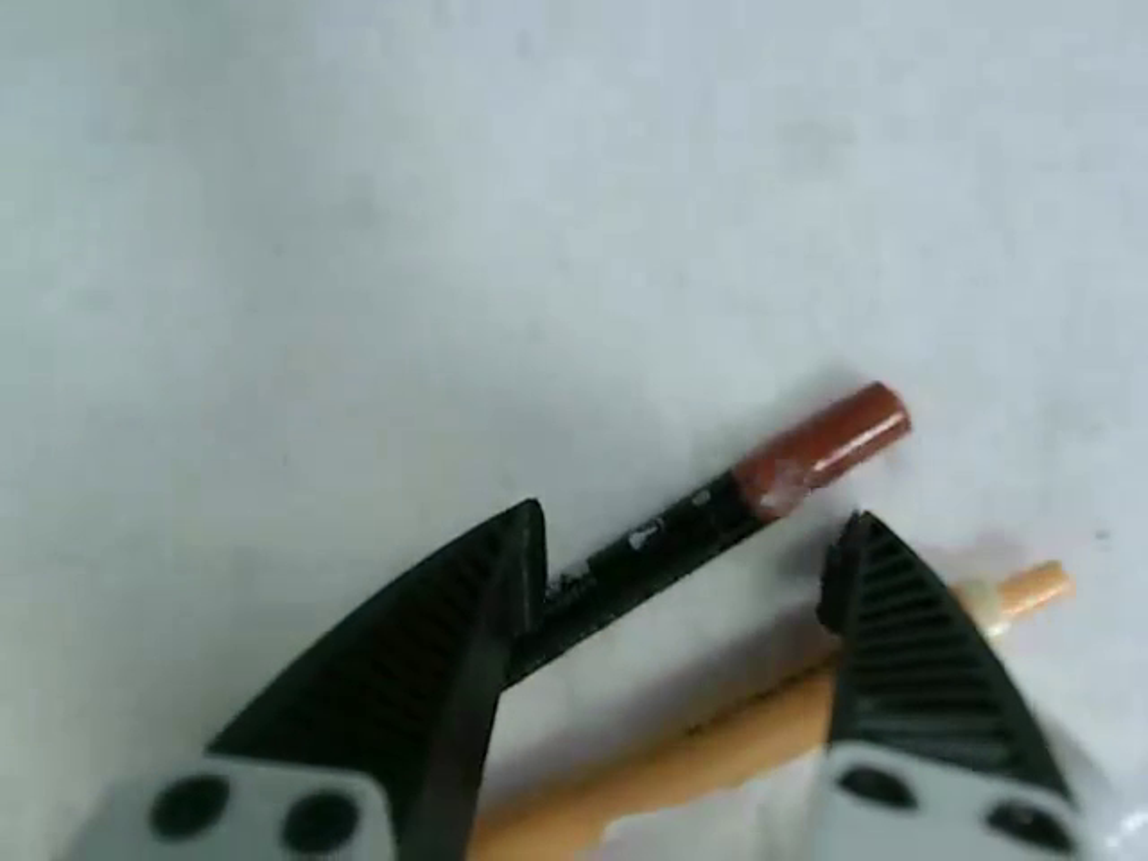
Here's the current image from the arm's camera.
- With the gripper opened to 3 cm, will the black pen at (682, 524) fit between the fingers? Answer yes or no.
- Yes
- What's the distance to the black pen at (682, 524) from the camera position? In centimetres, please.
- About 14.0 cm
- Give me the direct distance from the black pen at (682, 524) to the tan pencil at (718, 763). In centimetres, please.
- About 4.0 cm
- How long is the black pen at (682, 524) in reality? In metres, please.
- About 0.076 m
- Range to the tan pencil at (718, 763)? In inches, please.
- About 5.4 in
